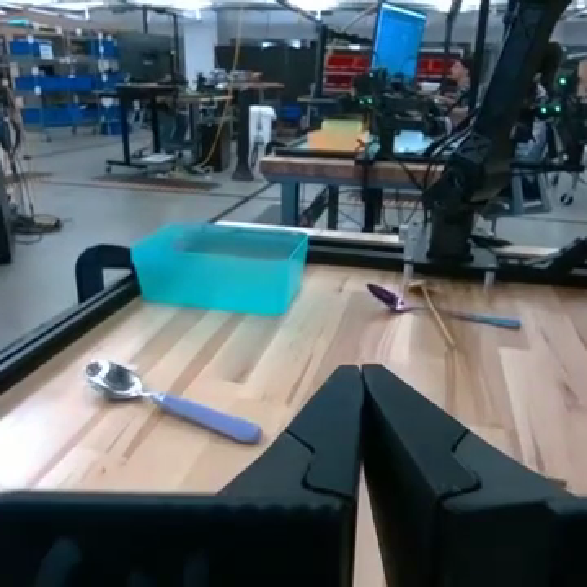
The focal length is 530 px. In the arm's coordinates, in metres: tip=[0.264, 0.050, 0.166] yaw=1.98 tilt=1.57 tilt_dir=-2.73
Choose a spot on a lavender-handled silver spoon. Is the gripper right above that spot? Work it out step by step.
Lavender-handled silver spoon: at (170, 401)
Spot straight below the gripper: below the image
Offset right in the image ≈ -0.123 m
Offset up in the image ≈ 0.264 m
Image right, in the arm's axes = (cos(yaw), sin(yaw)) = (cos(1.98), sin(1.98)) = (-0.398, 0.917)
Image up, in the arm's axes = (-sin(yaw), cos(yaw)) = (-0.917, -0.398)
Move = offset right × image right + offset up × image up = -0.123 × (-0.398, 0.917) + 0.264 × (-0.917, -0.398) = (-0.193, -0.218) m
New position = tip + move = (0.264, 0.050) + (-0.193, -0.218) = (0.071, -0.168) m
Length of the move = √((-0.193)² + (-0.218)²) = 0.291 m
Lined up (within 0.02 m)? 0.291 ≥ 0.02, so no
